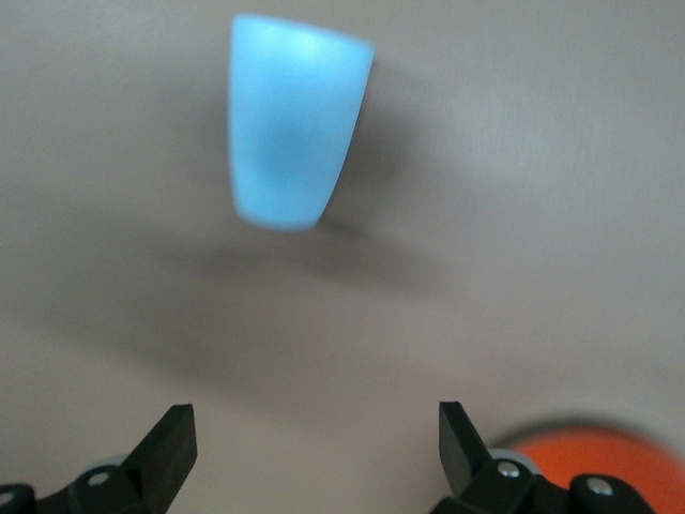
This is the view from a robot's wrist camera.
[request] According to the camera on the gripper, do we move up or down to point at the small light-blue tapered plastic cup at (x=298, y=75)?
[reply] Up.
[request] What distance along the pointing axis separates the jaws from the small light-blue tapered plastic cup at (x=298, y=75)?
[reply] 2.2 inches.
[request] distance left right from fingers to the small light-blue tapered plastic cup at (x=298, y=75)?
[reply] 0.5 inches left.
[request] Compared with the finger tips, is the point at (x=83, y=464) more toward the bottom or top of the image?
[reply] Bottom.
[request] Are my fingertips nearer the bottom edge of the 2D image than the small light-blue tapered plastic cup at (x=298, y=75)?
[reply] Yes.
